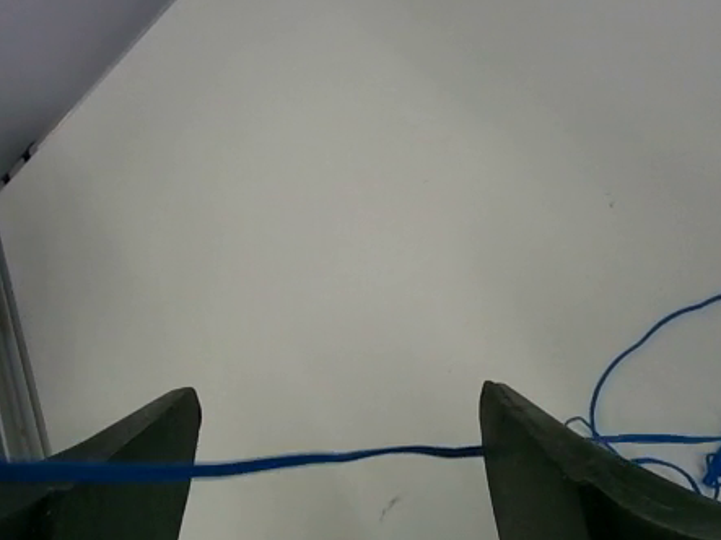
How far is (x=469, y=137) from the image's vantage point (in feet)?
1.08

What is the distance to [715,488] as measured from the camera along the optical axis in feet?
0.71

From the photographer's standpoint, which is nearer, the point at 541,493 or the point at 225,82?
the point at 541,493

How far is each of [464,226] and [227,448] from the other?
0.17 m

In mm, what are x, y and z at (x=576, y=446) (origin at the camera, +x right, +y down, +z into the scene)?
(35, 28, 101)

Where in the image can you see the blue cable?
(326, 457)

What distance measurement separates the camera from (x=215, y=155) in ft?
1.41

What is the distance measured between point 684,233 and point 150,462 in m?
0.23

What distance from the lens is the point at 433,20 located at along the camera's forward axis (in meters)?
0.37

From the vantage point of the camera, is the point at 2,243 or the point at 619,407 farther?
the point at 2,243

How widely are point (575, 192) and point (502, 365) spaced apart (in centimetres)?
8.3

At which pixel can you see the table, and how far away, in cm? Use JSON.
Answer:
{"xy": [358, 280], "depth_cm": 33.1}

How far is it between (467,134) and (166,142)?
23.4 cm

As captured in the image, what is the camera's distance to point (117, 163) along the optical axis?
0.48 meters

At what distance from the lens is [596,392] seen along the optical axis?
251mm

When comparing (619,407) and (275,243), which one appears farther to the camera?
(275,243)

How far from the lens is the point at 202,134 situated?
1.456 feet

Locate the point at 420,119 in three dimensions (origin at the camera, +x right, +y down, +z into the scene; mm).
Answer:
(32, -80, 349)

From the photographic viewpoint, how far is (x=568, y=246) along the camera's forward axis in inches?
11.02
